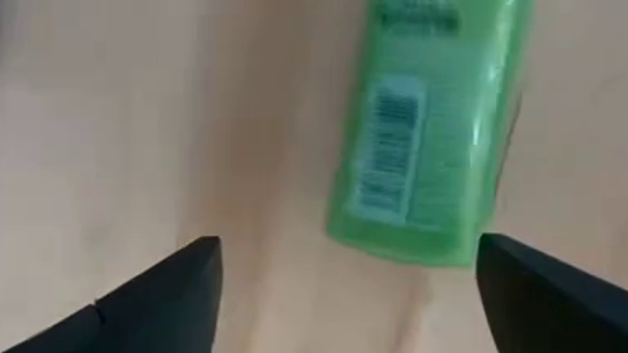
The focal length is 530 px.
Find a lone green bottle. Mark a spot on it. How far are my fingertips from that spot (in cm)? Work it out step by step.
Where the fingertips would meet: at (362, 267), depth ≈ 10.9 cm
Lone green bottle: at (440, 65), depth ≈ 11.2 cm
Forward = object depth − fingertip depth = 11.2 − 10.9 = 0.3 cm
Right of the fingertips ≈ 1.7 cm
Down from the fingertips ≈ -4.2 cm
Distance = √(forward² + right² + down²) = √(0.3² + 1.7² + (-4.2)²) = 4.5 cm
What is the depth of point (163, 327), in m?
0.07
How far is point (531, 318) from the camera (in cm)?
8.6
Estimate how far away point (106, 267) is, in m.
0.15
